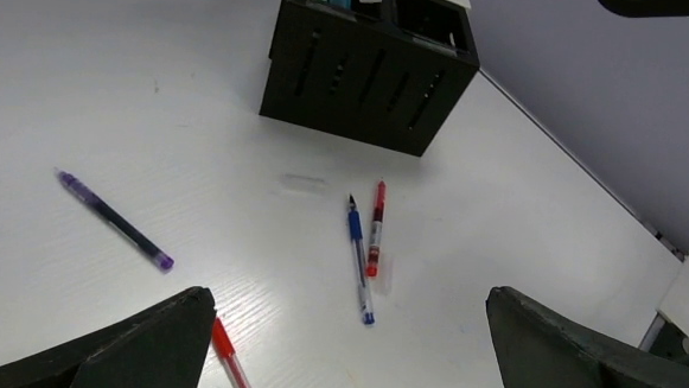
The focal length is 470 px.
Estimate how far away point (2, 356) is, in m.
0.28
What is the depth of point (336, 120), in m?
0.48
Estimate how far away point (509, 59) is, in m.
0.73
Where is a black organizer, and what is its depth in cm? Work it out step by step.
Pixel: (376, 72)
Edge pixels: (275, 30), (469, 81)
Span in pixels = sqrt((469 - 275)**2 + (81 - 30)**2) = 201 px
Physical span ~ 18.6 cm
Depth = focal length * physical span / span in pixels = 470 * 18.6 / 201 = 43.5 cm
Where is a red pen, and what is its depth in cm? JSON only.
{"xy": [376, 235], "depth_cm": 43.4}
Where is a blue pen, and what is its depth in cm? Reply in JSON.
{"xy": [355, 226], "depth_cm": 43.2}
